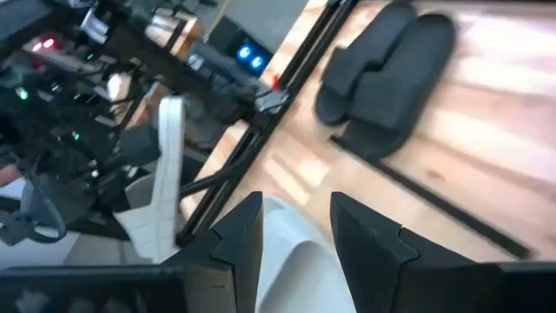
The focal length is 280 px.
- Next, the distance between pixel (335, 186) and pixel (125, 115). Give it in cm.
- Roughly 164.2 centimeters.
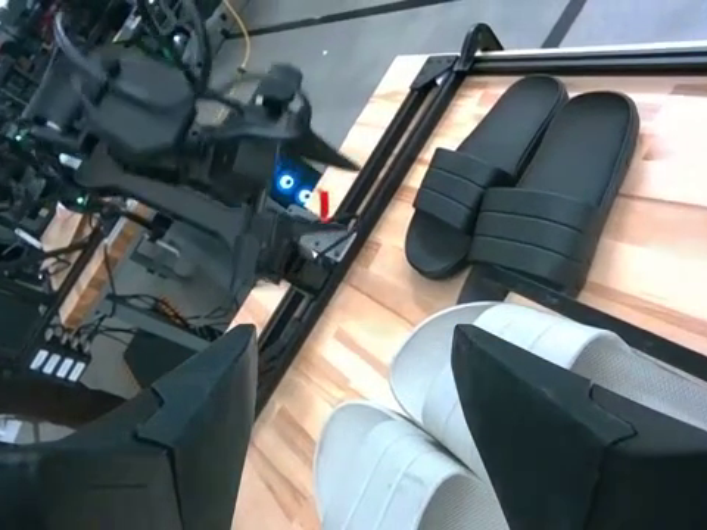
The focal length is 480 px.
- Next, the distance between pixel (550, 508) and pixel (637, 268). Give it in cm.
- Roughly 43.9 centimeters.
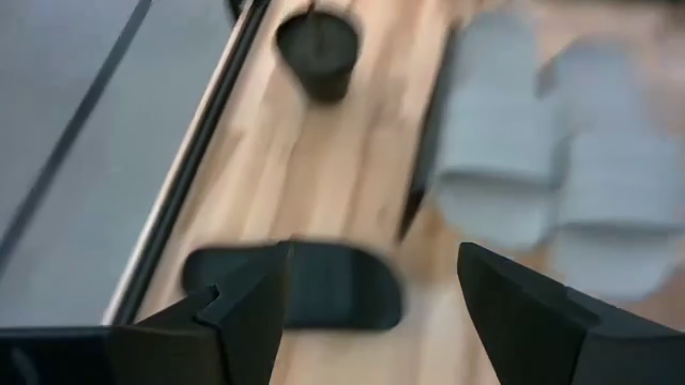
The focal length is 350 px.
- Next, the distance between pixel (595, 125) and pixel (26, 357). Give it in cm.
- Roughly 38.5 centimeters.
